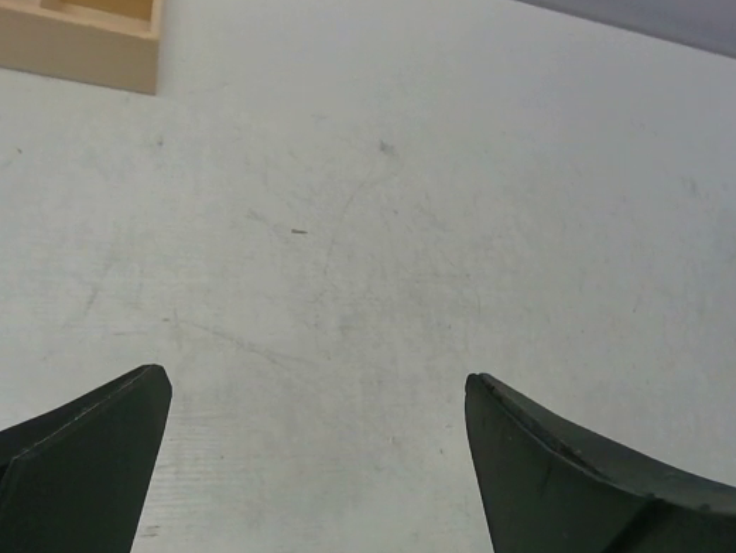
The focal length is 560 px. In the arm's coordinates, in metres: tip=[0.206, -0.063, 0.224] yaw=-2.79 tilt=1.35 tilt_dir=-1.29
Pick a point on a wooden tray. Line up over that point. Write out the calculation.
Wooden tray: at (71, 26)
Where the gripper would land: (211, 494)
Offset right in the image ≈ -0.134 m
Offset up in the image ≈ 0.288 m
Image right, in the arm's axes = (cos(yaw), sin(yaw)) = (cos(-2.79), sin(-2.79)) = (-0.939, -0.344)
Image up, in the arm's axes = (-sin(yaw), cos(yaw)) = (0.344, -0.939)
Move = offset right × image right + offset up × image up = -0.134 × (-0.939, -0.344) + 0.288 × (0.344, -0.939) = (0.225, -0.224) m
Target = tip + move = (0.206, -0.063) + (0.225, -0.224) = (0.431, -0.287) m
Length of the move = √(0.225² + (-0.224)²) = 0.317 m
Already lined up (within 0.02 m)? 0.317 ≥ 0.02, so no
